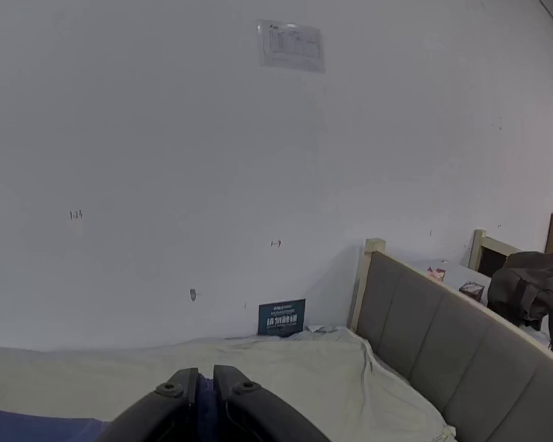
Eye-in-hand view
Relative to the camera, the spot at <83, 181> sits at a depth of 0.666 meters.
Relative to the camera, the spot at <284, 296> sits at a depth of 0.965 meters.
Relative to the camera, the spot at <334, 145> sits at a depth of 0.918 meters.
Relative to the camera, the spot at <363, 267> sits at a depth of 0.987 meters.
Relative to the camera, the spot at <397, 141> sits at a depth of 1.008 meters.
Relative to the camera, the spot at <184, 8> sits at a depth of 0.667 meters.
